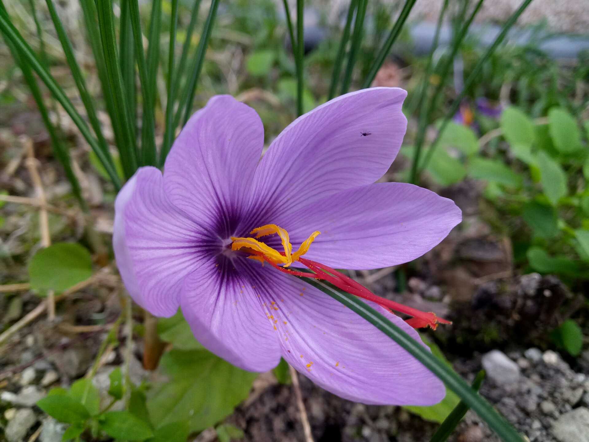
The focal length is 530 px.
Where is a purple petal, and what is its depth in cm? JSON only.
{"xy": [346, 349], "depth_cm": 10.4}
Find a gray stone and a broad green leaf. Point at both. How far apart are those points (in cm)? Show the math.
Gray stone: at (500, 368), depth: about 14.2 cm
Broad green leaf: at (196, 389), depth: about 12.2 cm
Difference across the image: about 7.8 cm
Depth difference = 14.2 - 12.2 = 2.0 cm
Total distance = sqrt(difference across the image^2 + depth difference^2) = sqrt(7.8^2 + 2.0^2) = 8.1 cm
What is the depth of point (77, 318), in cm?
15.4
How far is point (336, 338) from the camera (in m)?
0.11
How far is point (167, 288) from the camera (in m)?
0.10
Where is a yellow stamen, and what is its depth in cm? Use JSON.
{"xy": [269, 250], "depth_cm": 10.8}
